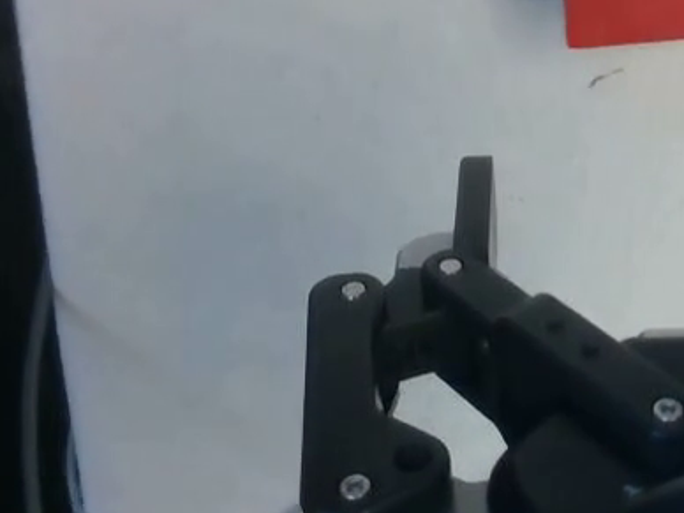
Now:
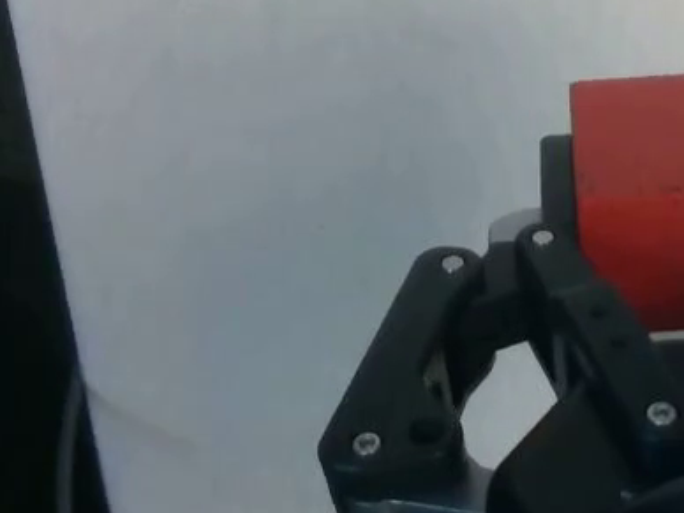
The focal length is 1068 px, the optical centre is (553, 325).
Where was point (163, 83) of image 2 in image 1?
out of view
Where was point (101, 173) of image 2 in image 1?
[86, 45]
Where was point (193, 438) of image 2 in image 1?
[167, 340]
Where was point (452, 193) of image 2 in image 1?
[464, 89]
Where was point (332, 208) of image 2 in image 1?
[334, 99]
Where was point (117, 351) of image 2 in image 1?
[91, 242]
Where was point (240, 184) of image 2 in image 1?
[237, 65]
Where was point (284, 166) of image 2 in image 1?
[286, 49]
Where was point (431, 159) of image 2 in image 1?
[444, 50]
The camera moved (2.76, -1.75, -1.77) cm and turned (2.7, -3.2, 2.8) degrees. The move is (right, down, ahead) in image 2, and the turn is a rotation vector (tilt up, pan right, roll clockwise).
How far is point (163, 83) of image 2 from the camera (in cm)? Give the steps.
Match in image 1: out of view, so can't triangulate
Estimated depth ≈ 43.5 cm
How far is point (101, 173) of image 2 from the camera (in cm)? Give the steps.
Match in image 1: (86, 45)
Lens distortion: small
Corrected for the turn = (86, 45) rotated by (-2.7, 3.2, -2.8) degrees = (149, 125)
Shift in x = 149 - 101 = 48 px
Pixels from centre = 149 - 553 = -404 px
Depth = (focal length · move right - pixels from centre · move ahead) / shift = (1068 · 2.76 - (-404) · (-1.77)) / 48 = (2947.68 - 715.08) / 48 = 2232.6 / 48 = 46.5 cm
